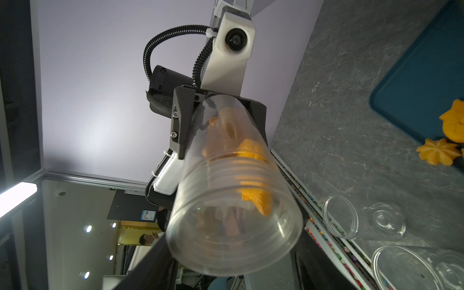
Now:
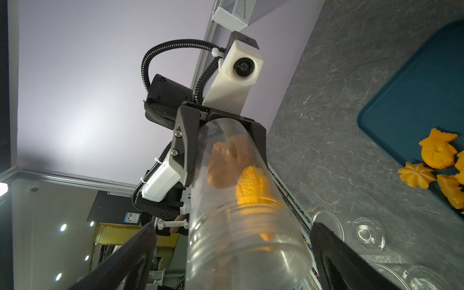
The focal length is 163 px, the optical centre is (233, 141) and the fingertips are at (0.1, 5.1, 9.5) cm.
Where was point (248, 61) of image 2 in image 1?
[239, 33]
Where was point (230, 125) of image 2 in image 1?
[228, 100]
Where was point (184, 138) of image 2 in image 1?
[179, 115]
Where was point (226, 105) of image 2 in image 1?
[224, 87]
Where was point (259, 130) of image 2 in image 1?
[258, 108]
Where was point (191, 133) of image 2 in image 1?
[185, 110]
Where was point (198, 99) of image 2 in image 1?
[196, 83]
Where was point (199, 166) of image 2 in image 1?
[192, 138]
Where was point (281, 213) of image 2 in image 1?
[270, 169]
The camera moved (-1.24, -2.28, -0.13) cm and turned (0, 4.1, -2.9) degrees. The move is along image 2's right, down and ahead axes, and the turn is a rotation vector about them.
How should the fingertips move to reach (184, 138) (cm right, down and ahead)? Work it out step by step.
Same point in image 1: (179, 115)
Lens distortion: small
Without the rotation = (179, 115) rotated by (0, -4.1, 2.9) degrees = (167, 111)
Shift in y = 111 − 138 = -27 px
Pixels from centre = 111 − 141 = -30 px
Depth = (focal length × move down − pixels from centre × move ahead) ÷ shift = (163 × (-2.28) − (-30) × (-0.13)) ÷ (-27) = (-371.64 − 3.9) ÷ (-27) = -375.54 ÷ (-27) = 13.9 cm
Right of the camera = (x − centre x) × depth ÷ focal length = (184 − 233) × 13.9 ÷ 163 = -4.2 cm
Down from the camera = (y − centre y) × depth ÷ focal length = (138 − 141) × 13.9 ÷ 163 = -0.3 cm
Offset = (right, down, depth) − fingertips = (-4.2, -0.3, 13.9) − (0.1, 5.1, 9.5) = (-4.3, -5.4, 4.4) cm
If I closed now, would that point be between the fingertips? no
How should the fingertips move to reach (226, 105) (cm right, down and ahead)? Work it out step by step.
Same point in image 1: (224, 87)
Lens distortion: small
Without the rotation = (224, 87) rotated by (0, -4.1, 2.9) degrees = (215, 86)
Shift in y = 86 − 105 = -19 px
Pixels from centre = 86 − 141 = -55 px
Depth = (focal length × move down − pixels from centre × move ahead) ÷ shift = (163 × (-2.28) − (-55) × (-0.13)) ÷ (-19) = (-371.64 − 7.15) ÷ (-19) = -378.79 ÷ (-19) = 19.9 cm
Right of the camera ≈ -0.8 cm
Down from the camera ≈ -4.0 cm
Offset = (right, down, depth) − fingertips = (-0.8, -4.0, 19.9) − (0.1, 5.1, 9.5) = (-0.9, -9.1, 10.4) cm
If I closed now, would that point be between the fingertips? no
